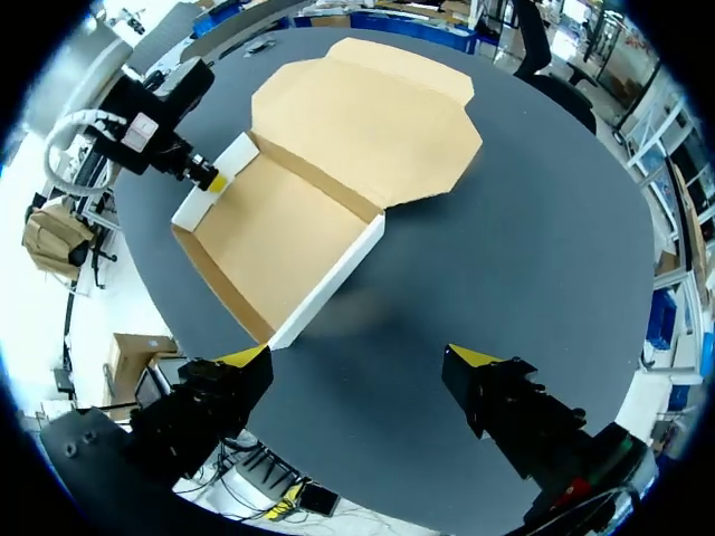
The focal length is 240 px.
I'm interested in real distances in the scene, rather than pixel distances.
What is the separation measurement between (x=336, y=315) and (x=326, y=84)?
10.15 inches

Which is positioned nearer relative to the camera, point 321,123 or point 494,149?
point 321,123

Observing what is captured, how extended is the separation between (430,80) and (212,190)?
0.278 m

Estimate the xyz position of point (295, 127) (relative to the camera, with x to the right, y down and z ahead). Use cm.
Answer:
(-6.8, -14.9, 21.1)

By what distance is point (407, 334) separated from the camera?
7.65 inches

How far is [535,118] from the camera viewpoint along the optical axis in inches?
9.34

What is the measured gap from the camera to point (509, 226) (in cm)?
20.5

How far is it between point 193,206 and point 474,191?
0.322 meters

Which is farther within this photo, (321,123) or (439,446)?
(321,123)

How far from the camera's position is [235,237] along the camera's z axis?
0.769 feet

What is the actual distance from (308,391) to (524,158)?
363mm

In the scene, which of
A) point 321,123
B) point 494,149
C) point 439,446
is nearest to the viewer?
point 439,446

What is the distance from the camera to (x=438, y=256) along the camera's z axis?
20.7 cm

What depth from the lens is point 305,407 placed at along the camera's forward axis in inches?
7.36

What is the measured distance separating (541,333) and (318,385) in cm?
22.2

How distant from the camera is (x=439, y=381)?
181 mm

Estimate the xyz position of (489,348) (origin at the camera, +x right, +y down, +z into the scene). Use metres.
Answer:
(0.118, 0.073, 0.181)

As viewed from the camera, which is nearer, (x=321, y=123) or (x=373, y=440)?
(x=373, y=440)

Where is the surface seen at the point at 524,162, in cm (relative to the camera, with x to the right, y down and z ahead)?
(20.7, -13.4, 22.1)

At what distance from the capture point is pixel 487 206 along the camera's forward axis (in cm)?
21.3

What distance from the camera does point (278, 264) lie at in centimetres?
22.1

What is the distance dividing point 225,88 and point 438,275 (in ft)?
1.827

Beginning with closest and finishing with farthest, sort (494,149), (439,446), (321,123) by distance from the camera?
(439,446)
(321,123)
(494,149)
